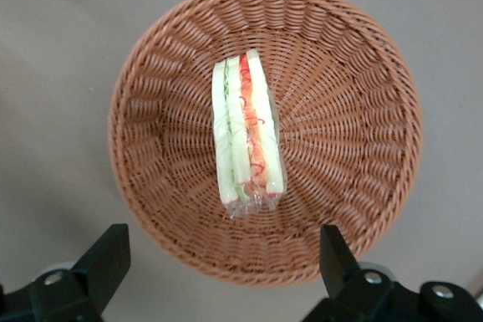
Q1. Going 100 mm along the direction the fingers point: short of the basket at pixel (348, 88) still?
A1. yep

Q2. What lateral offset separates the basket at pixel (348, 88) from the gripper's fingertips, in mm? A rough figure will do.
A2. 114 right

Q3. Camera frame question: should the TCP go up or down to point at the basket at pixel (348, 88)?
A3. up

